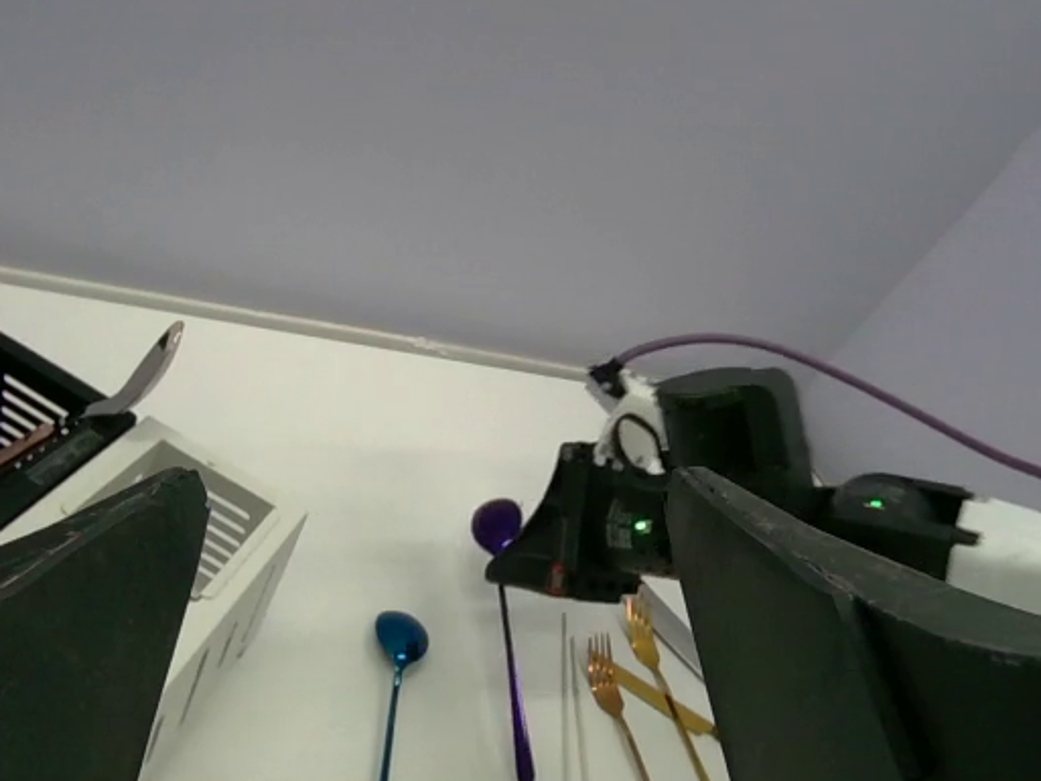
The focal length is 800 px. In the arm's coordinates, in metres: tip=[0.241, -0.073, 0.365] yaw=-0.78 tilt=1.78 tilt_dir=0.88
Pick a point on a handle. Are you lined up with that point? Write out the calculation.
Handle: at (524, 759)
Going straight down, the gripper lands: below the picture
Offset right in the picture: about 0.198 m
Offset up in the picture: about 0.158 m
Picture right, in the arm's axes = (cos(yaw), sin(yaw)) = (cos(-0.78), sin(-0.78)) = (0.711, -0.703)
Picture up, in the arm's axes = (-sin(yaw), cos(yaw)) = (0.703, 0.711)
Move = offset right * picture right + offset up * picture up = 0.198 * (0.711, -0.703) + 0.158 * (0.703, 0.711) = (0.252, -0.027) m
Goal = tip + move = (0.241, -0.073) + (0.252, -0.027) = (0.493, -0.100) m
Length of the move = sqrt(0.252^2 + (-0.027)^2) = 0.253 m
Lined up (within 0.02 m)? 0.253 >= 0.02, so no
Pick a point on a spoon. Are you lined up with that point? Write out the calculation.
Spoon: at (402, 637)
Going straight down, the gripper lands: below the picture
Offset right in the picture: about 0.107 m
Offset up in the picture: about 0.225 m
Picture right, in the arm's axes = (cos(yaw), sin(yaw)) = (cos(-0.78), sin(-0.78)) = (0.711, -0.703)
Picture up, in the arm's axes = (-sin(yaw), cos(yaw)) = (0.703, 0.711)
Move = offset right * picture right + offset up * picture up = 0.107 * (0.711, -0.703) + 0.225 * (0.703, 0.711) = (0.234, 0.085) m
Goal = tip + move = (0.241, -0.073) + (0.234, 0.085) = (0.475, 0.012) m
Length of the move = sqrt(0.234^2 + 0.085^2) = 0.249 m
Lined up (within 0.02 m)? 0.249 >= 0.02, so no
